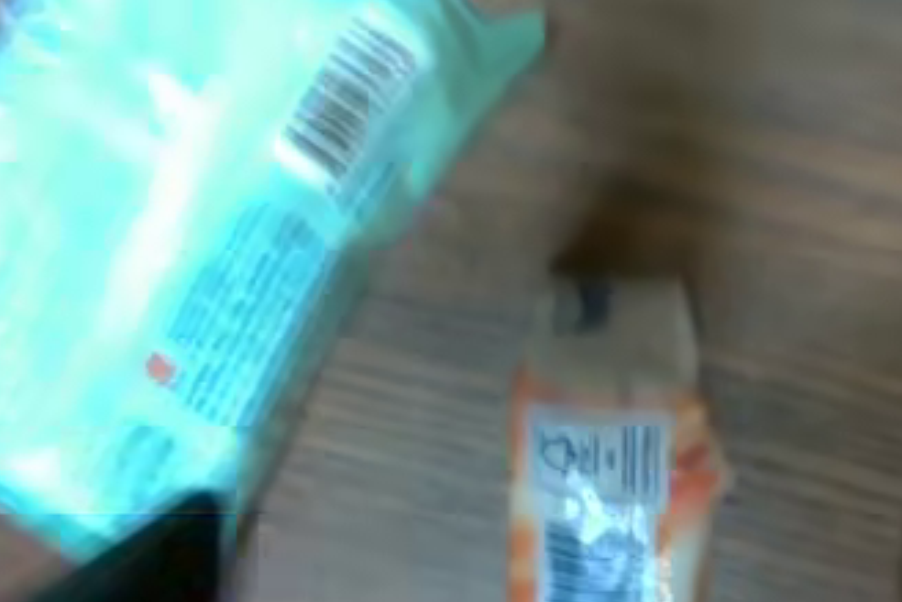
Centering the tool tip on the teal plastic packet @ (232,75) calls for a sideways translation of 2 inches left.
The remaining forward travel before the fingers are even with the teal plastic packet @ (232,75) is 3 inches.
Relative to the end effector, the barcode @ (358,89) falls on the left.
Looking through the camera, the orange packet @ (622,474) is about 4 inches away.
